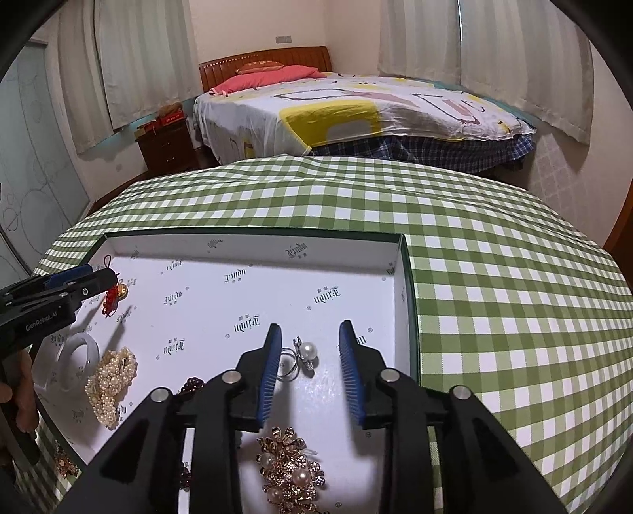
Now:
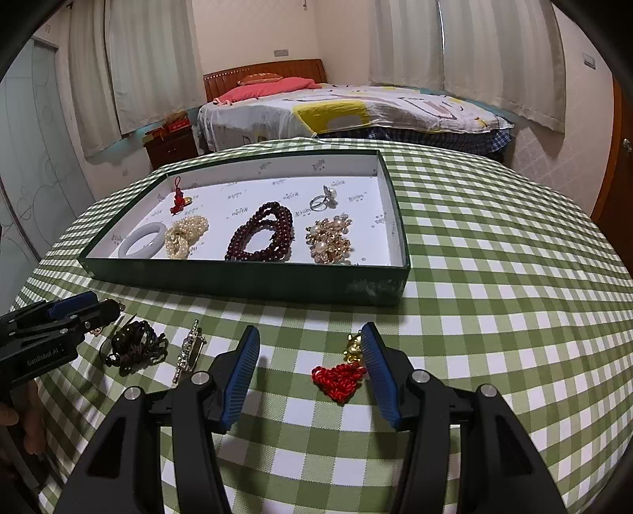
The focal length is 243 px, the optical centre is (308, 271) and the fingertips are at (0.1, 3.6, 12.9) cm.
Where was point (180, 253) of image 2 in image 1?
[108, 417]
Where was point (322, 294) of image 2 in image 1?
out of view
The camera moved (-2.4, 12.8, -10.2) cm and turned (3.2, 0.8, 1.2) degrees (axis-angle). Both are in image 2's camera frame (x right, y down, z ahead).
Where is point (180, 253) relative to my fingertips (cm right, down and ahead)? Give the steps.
Match in image 1: (108, 417)
Lens distortion: too large to triangulate
Depth ≈ 20.0 cm
Right of the camera ≈ -11.7 cm
Down from the camera ≈ -1.6 cm
Offset = (right, down, depth) − fingertips = (-11.7, -1.6, 20.0) − (0.1, 3.6, 12.9) = (-11.8, -5.2, 7.1) cm
Between the fingers? no
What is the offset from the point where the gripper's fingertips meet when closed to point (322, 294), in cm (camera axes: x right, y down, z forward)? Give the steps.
Match in image 1: out of view, so can't triangulate
Depth ≈ 14.5 cm
Right of the camera = (x − centre x) × depth / focal length = (322 − 308) × 14.5 / 243 = 0.8 cm
Down from the camera = (y − centre y) × depth / focal length = (294 − 271) × 14.5 / 243 = 1.4 cm
Offset = (right, down, depth) − fingertips = (0.8, 1.4, 14.5) − (0.1, 3.6, 12.9) = (0.7, -2.2, 1.6) cm
Between the fingers? no
